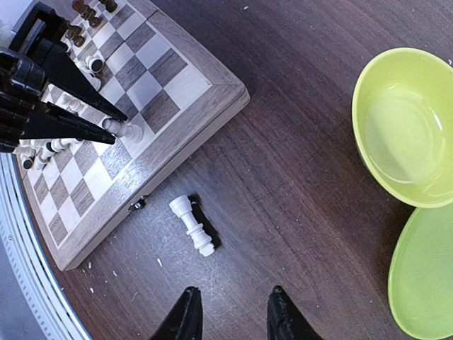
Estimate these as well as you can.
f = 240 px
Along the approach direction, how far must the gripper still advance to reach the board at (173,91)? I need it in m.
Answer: 0.144 m
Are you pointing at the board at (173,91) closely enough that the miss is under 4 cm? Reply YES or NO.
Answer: NO
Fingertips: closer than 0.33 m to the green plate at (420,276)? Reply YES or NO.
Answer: YES
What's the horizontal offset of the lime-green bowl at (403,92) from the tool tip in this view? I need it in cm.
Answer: 14.3 cm to the right
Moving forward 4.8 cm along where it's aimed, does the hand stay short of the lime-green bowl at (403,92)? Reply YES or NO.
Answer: YES
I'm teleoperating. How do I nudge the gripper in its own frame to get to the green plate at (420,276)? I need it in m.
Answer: 0.165 m to the right, 0.060 m down, 0.037 m forward
